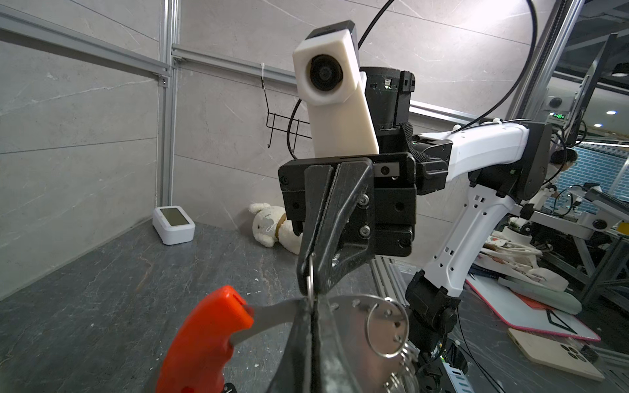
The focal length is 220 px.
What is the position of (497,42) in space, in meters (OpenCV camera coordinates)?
(0.501, -0.367, 0.601)

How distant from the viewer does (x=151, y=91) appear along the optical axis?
0.625 m

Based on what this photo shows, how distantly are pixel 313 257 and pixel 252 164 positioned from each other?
0.667 metres

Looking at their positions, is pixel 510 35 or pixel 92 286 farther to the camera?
pixel 510 35

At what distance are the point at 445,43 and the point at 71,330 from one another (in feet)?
3.235

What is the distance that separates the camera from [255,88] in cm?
66.5

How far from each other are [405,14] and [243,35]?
455 millimetres

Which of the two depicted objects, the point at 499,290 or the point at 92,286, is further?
the point at 499,290

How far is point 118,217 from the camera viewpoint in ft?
1.959

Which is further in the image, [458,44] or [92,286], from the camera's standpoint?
[458,44]

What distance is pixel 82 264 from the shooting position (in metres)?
0.470

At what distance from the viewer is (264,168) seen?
72.9 centimetres

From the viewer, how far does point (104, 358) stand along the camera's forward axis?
32.8cm

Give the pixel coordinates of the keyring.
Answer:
(367, 335)

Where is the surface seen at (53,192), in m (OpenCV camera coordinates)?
(-0.519, 0.013, 0.438)

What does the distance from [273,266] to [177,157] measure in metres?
0.471

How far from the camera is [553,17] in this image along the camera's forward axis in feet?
1.878

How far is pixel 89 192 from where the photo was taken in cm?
51.0
